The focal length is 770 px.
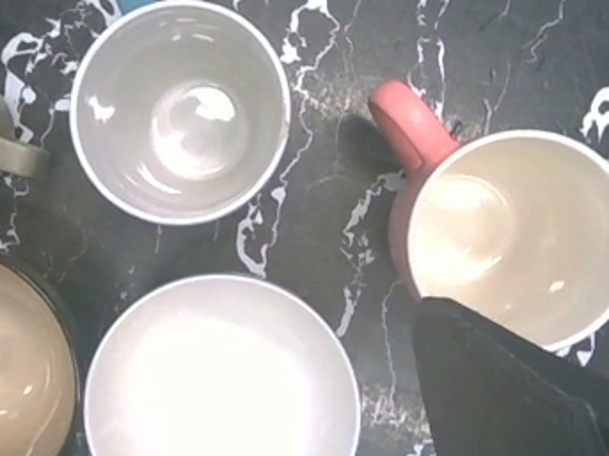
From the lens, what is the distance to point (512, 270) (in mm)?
377

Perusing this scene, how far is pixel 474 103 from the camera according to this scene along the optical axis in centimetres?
38.7

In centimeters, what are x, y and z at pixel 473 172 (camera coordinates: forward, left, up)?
(35.7, -7.4, 2.5)

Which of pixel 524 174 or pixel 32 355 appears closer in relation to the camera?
pixel 524 174

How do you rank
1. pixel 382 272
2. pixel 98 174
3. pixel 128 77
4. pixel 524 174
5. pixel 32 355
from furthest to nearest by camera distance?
1. pixel 382 272
2. pixel 32 355
3. pixel 524 174
4. pixel 128 77
5. pixel 98 174

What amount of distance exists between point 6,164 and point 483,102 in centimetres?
22.9

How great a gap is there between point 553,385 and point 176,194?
260 millimetres

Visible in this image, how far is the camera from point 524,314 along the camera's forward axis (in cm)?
33.8

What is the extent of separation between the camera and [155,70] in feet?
1.060

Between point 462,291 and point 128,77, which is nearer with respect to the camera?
point 128,77

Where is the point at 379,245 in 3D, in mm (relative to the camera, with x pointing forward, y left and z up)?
(389, -36, -9)

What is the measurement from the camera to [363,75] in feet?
1.257

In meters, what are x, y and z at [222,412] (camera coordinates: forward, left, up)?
(0.325, 0.035, -0.078)

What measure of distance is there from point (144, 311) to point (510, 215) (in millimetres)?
178

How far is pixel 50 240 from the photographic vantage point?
0.380 meters

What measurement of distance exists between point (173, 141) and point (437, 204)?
0.131m

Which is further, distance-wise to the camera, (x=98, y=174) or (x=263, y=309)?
(x=263, y=309)

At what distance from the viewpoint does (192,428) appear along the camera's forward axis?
325 millimetres

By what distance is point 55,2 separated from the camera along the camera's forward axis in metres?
0.372

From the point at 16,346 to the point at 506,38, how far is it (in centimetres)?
28.4

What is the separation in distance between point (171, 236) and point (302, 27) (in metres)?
0.123

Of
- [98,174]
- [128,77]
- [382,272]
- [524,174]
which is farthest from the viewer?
[382,272]

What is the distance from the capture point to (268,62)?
0.282 meters
